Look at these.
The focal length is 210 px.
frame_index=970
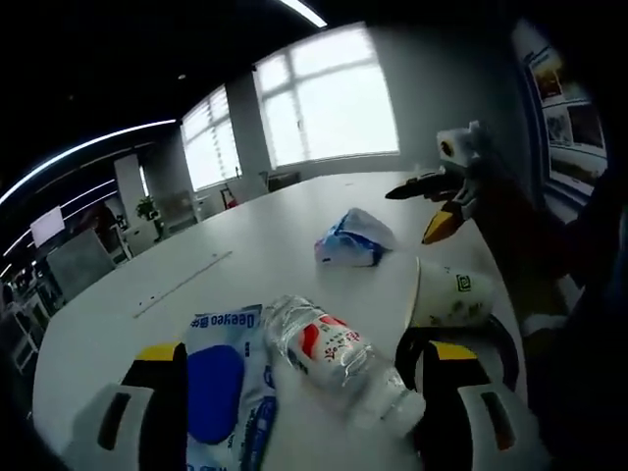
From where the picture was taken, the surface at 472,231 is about 0.4 m away.
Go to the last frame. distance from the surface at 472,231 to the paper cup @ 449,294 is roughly 0.3 m
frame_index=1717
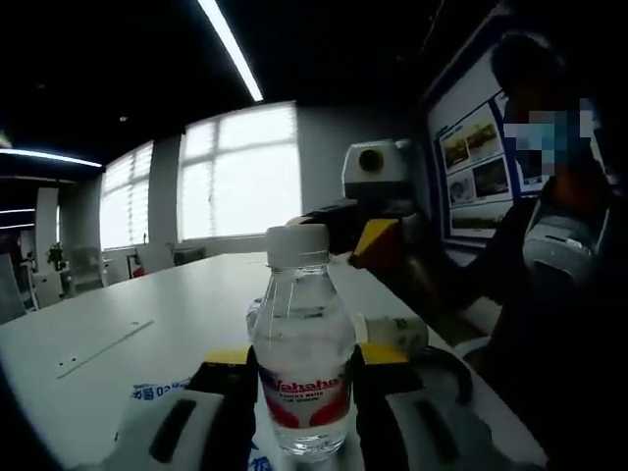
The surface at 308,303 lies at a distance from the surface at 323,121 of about 2.7 m.
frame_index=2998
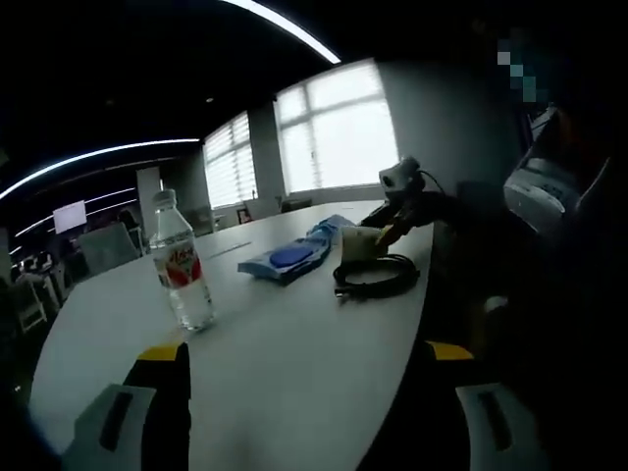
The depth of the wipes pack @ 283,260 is 0.4 m.
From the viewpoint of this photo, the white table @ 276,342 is 0.2 m away.
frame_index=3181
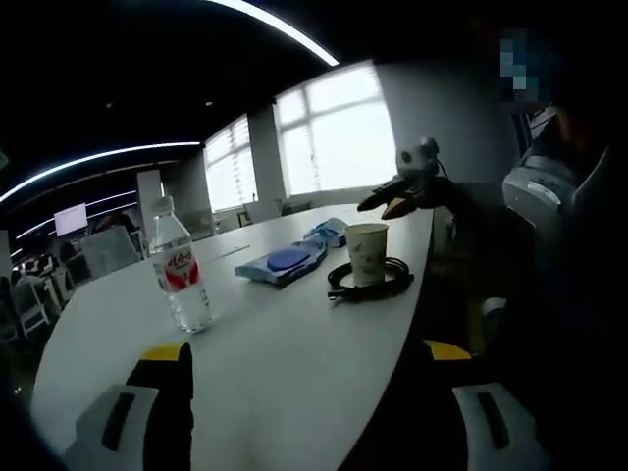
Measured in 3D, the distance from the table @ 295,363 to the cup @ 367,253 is 0.2 m.
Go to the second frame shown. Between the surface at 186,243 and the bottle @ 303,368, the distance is 2.9 m.
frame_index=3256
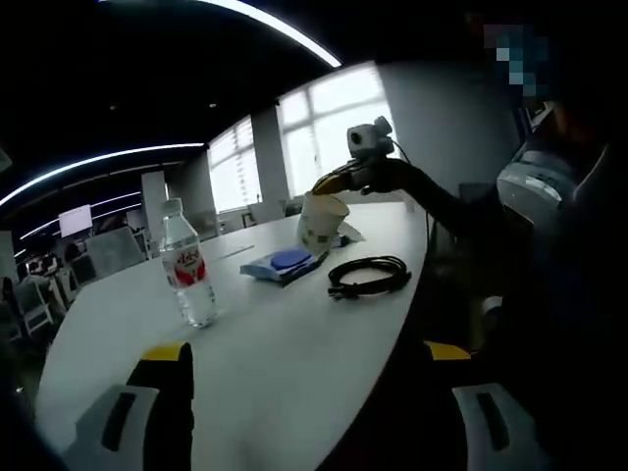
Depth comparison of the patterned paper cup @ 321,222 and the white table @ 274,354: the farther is the patterned paper cup.
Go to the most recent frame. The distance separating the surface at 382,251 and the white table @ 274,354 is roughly 0.4 m.
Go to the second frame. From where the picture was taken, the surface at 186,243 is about 2.5 m away.
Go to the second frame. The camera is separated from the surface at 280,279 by 0.1 m.
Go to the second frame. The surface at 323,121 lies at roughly 2.2 m from the camera.
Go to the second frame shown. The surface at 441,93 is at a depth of 1.3 m.
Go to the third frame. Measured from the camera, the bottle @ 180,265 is 0.2 m away.
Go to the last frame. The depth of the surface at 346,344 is 0.2 m.
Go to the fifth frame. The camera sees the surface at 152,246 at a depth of 2.4 m.
